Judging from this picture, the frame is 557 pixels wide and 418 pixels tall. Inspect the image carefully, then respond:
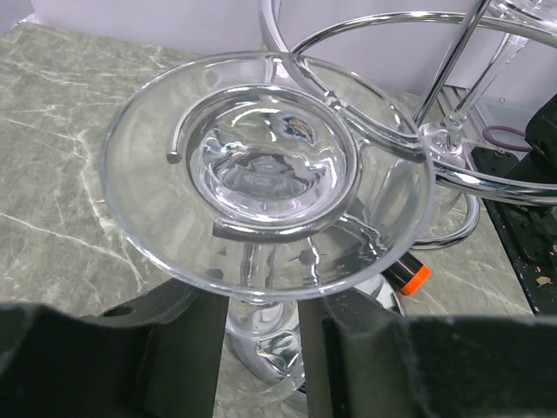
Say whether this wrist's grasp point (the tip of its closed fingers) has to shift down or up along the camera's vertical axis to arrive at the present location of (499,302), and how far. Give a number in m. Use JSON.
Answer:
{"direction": "down", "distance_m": 0.075}

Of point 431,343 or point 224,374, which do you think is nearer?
point 431,343

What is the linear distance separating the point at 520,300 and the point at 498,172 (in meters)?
0.20

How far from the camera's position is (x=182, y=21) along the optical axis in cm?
56.9

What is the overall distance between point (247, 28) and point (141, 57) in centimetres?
18.1

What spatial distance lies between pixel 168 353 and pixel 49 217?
0.32 meters

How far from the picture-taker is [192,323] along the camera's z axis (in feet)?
0.27

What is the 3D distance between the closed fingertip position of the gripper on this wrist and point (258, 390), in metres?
0.16

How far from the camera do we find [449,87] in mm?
635

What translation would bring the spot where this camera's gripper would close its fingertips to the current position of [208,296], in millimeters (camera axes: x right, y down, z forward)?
(-14, 7, -49)

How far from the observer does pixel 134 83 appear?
0.48 meters

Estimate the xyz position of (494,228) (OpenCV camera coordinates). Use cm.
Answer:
(26.5, 2.1, 41.2)

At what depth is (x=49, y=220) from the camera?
0.32 meters

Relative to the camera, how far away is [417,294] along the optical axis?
0.33 metres

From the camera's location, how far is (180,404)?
0.08 metres

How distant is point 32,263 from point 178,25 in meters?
0.46

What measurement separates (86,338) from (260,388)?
0.24m

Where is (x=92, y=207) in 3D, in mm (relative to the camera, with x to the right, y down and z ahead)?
(-183, -3, 336)

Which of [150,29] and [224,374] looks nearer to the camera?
[224,374]

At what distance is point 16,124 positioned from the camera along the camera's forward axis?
15.41 inches

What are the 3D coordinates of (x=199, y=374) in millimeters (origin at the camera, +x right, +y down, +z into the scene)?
(-21, 44, 92)

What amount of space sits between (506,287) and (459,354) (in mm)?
401

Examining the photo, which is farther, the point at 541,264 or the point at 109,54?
the point at 109,54

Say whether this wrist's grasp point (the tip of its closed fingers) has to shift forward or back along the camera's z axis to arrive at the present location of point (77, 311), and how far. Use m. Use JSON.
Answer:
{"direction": "forward", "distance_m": 0.120}

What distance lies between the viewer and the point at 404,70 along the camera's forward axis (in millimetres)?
612

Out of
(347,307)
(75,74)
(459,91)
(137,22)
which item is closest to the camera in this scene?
(347,307)

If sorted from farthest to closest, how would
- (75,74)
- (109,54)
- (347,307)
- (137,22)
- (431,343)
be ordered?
(137,22), (109,54), (75,74), (347,307), (431,343)
